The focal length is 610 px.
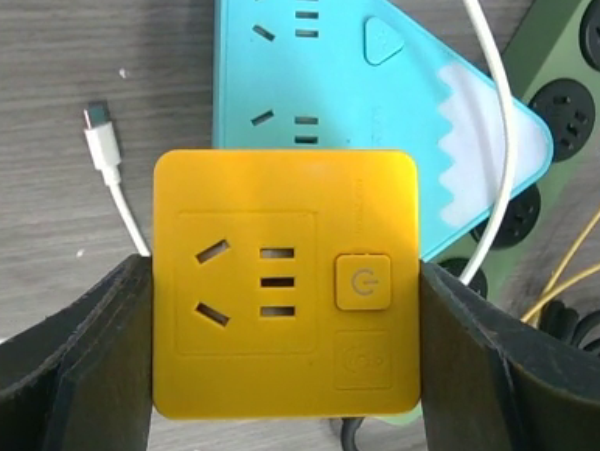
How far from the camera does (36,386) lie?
0.076m

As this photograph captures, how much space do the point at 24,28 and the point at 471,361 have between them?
7.45 inches

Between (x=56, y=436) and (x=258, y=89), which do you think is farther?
(x=258, y=89)

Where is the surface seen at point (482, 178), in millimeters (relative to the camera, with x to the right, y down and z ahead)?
(61, -16, 202)

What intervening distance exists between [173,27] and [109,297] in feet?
0.467

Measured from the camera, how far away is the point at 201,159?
0.431 feet

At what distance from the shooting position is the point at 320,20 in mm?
193

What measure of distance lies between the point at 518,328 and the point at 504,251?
194 millimetres

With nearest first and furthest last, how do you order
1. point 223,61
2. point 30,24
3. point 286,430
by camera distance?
1. point 223,61
2. point 30,24
3. point 286,430

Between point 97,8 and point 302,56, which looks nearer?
point 302,56

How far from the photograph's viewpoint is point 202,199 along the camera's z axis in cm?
13.1

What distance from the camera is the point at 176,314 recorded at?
0.427 ft

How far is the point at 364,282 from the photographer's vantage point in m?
0.130

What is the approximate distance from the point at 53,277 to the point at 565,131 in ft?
0.724

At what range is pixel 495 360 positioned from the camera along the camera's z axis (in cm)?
8.7

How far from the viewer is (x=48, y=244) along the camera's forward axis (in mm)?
237

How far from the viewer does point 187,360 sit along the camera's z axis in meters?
0.130

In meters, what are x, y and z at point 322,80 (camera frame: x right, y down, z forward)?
(0.007, -0.047, 0.193)

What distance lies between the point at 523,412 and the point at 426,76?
0.141 metres

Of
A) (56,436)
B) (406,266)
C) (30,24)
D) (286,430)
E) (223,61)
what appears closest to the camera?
(56,436)

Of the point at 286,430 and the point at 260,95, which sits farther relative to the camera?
the point at 286,430

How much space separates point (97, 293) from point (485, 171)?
5.35 inches

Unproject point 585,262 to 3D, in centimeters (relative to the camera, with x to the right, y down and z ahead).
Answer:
(15.5, 2.0, 33.2)
